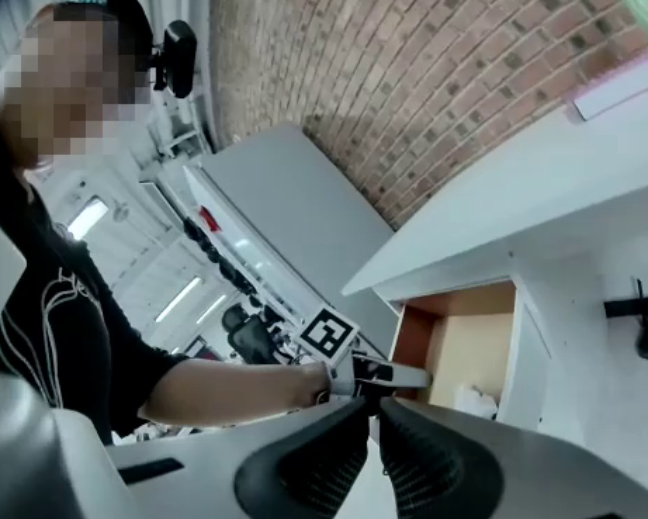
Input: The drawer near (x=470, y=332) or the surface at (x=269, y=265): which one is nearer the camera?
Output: the drawer near (x=470, y=332)
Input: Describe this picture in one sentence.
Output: A tilted wide-angle view past two black gripper fingers shows a person in dark clothing with a pixelated face reaching toward an open drawer in a white piece of furniture, with a brick-patterned surface and a bright room behind.
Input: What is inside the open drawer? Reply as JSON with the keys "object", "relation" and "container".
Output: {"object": "crumpled white item", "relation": "in", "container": "open drawer"}
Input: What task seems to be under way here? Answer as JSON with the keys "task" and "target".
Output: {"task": "using a hand-held gripper to open or close a drawer, or to reach into it", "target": "open drawer"}
